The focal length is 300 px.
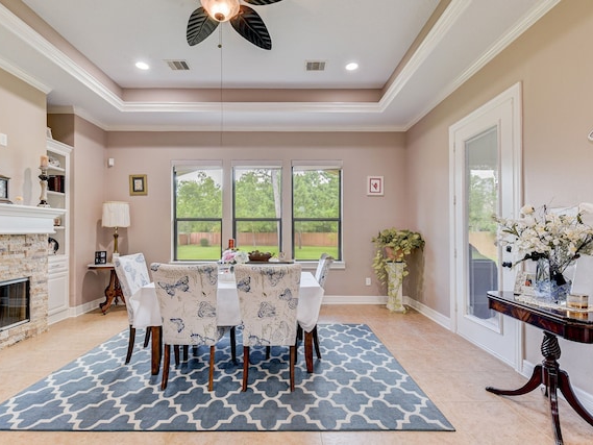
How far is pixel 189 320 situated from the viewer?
2.28 meters

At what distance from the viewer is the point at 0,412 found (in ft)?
6.46

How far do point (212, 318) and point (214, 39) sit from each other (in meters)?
2.85

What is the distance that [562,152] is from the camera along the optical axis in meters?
2.25

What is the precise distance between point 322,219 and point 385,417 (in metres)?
3.36

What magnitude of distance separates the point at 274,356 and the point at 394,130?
3978 millimetres

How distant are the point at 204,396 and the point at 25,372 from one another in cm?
168

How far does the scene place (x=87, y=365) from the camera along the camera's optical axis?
267 centimetres

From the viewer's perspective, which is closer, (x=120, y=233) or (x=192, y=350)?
(x=192, y=350)

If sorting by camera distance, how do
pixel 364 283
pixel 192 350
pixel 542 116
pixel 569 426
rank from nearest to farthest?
1. pixel 569 426
2. pixel 542 116
3. pixel 192 350
4. pixel 364 283

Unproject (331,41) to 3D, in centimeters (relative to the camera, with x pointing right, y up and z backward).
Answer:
(38, 197, -328)

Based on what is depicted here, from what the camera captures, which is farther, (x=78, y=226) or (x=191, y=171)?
(x=191, y=171)

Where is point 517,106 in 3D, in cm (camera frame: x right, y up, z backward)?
(188, 99, -265)

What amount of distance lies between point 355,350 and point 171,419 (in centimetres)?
182

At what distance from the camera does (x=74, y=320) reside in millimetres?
3942

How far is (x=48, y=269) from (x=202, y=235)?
2.08 meters

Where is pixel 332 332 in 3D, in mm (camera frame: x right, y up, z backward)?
(426, -1314, -3603)

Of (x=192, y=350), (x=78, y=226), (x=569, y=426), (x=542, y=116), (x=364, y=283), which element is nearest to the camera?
(x=569, y=426)

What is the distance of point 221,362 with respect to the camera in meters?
2.79

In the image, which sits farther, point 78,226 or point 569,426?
point 78,226

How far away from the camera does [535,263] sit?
8.21 ft

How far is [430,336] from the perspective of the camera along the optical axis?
351 cm

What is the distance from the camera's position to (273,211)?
5047 mm
